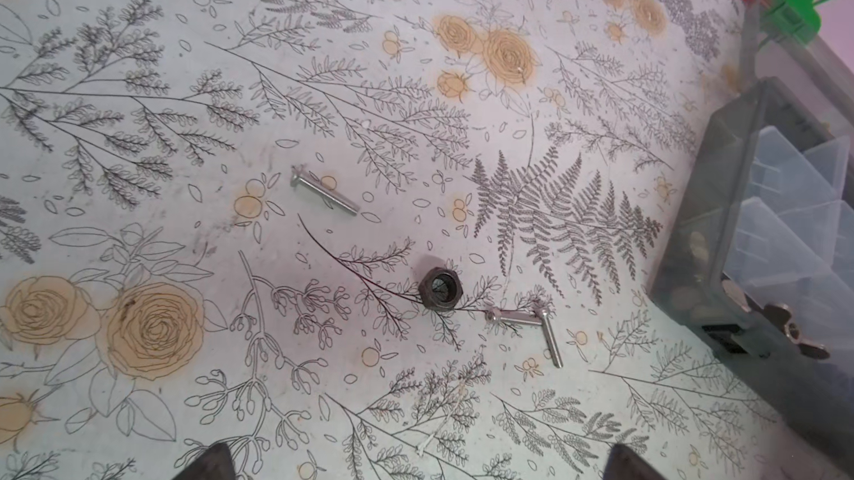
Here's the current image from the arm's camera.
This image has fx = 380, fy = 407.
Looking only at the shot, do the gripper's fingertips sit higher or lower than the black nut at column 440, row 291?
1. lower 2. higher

1

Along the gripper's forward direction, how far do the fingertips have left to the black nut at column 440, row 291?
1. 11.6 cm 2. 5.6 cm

1

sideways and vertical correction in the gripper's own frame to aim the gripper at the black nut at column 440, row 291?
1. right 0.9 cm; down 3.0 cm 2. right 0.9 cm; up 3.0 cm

1

